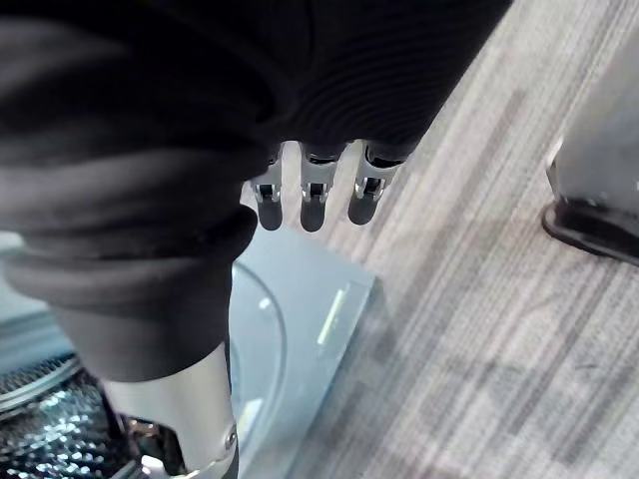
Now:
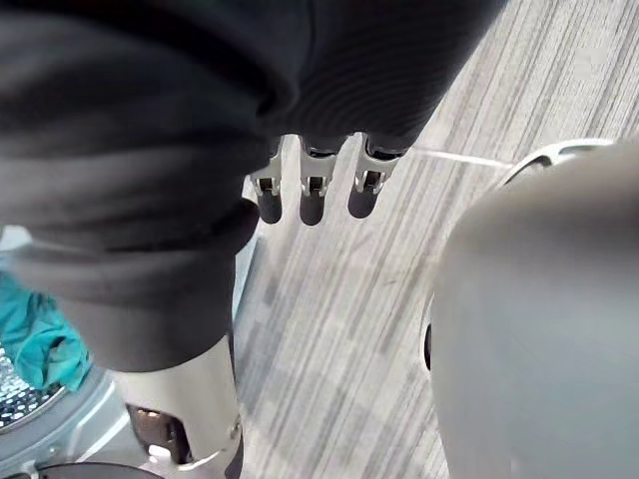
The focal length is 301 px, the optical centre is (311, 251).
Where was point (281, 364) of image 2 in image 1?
[396, 447]
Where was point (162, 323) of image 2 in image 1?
on the gripper
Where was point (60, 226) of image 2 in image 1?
on the gripper
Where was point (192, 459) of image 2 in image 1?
on the gripper
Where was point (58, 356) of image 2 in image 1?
hidden
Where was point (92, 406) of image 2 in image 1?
out of view
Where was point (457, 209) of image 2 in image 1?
out of view
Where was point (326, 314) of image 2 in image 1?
[475, 394]
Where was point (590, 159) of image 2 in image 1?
out of view
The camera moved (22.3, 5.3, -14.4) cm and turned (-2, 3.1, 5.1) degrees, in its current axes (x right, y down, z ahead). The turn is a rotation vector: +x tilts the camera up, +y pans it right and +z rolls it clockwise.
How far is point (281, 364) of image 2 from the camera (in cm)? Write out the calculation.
Same point in image 1: (396, 447)
Lens distortion: small
Without the rotation = (396, 447) rotated by (2, -3.1, -5.1) degrees = (393, 422)
Shift in x = 393 − 281 = 112 px
Pixels from centre = 393 − 311 = 82 px
Depth = (focal length × move right − pixels from centre × move ahead) / shift = (301 × 22.3 − 82 × (-14.4)) / 112 = (6712.3 − (-1180.8)) / 112 = 7893.1 / 112 = 70.5 cm
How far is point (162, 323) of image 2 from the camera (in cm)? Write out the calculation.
Same point in image 1: it moves with the camera, so can't triangulate
Depth by eye ≈ 5.8 cm
